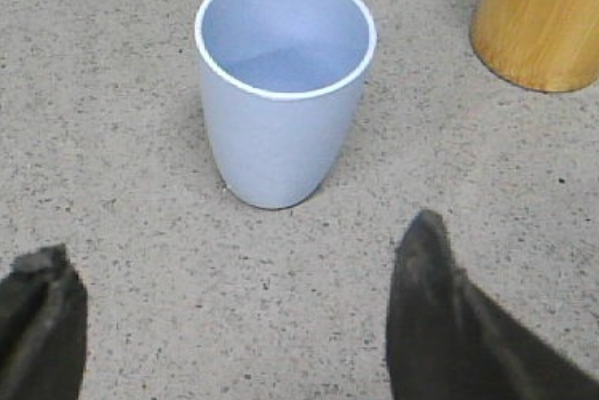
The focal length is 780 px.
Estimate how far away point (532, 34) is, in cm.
43.3
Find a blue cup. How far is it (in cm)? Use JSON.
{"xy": [286, 40], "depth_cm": 38.2}
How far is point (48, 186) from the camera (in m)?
0.407
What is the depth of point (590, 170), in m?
0.426
